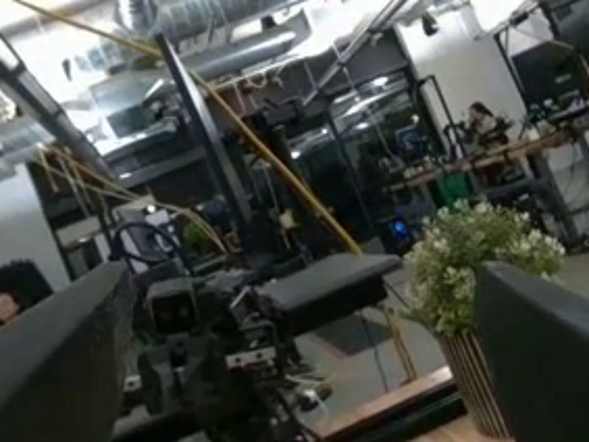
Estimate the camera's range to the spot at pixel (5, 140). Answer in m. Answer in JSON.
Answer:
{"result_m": 4.78}
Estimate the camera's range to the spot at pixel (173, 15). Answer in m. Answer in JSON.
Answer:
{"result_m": 4.59}
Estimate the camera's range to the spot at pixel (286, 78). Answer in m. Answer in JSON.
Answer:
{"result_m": 5.30}
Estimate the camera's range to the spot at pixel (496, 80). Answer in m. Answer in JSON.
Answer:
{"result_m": 5.29}
